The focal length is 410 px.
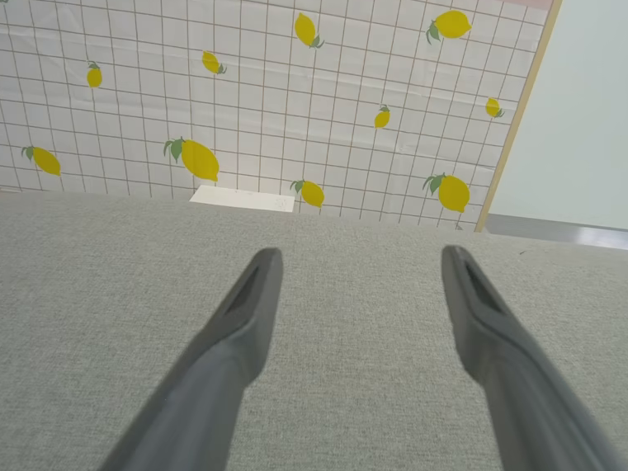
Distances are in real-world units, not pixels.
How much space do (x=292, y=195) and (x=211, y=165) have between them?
0.183 metres

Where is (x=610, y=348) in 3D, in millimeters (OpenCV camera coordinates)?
(221, 85, 287)

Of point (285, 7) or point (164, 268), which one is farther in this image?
point (285, 7)

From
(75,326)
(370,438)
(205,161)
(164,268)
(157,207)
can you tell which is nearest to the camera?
(370,438)

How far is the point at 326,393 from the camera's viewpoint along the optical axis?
0.769 feet

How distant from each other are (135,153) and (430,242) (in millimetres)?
714

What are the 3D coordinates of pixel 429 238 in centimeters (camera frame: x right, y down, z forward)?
(11.5, 0.2, 40.1)

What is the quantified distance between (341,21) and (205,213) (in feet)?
1.719

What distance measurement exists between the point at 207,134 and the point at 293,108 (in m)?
0.187

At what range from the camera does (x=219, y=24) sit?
75.2 centimetres

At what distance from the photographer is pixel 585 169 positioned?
41.15 inches

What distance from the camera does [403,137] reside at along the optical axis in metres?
0.841

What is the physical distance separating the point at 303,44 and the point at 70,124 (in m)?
0.501

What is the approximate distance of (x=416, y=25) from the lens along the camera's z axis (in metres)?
0.737

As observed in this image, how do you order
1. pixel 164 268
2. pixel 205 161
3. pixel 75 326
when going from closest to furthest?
pixel 75 326 < pixel 164 268 < pixel 205 161

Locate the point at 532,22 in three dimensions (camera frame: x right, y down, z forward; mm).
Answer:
(407, -399, 721)

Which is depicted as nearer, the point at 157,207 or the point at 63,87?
the point at 157,207

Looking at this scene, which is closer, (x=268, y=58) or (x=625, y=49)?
(x=268, y=58)

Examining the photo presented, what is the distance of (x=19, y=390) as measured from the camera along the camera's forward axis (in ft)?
0.730

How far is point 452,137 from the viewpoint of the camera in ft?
2.740

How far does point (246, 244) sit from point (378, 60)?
22.27 inches

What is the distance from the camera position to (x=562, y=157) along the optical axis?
1030 mm

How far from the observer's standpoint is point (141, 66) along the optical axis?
79.5 centimetres
